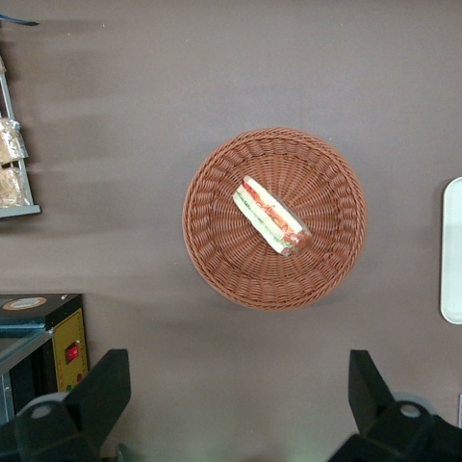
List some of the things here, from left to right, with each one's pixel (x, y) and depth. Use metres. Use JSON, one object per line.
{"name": "wrapped sandwich", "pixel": [279, 226], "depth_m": 0.546}
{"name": "brown wicker basket", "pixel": [306, 172], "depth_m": 0.606}

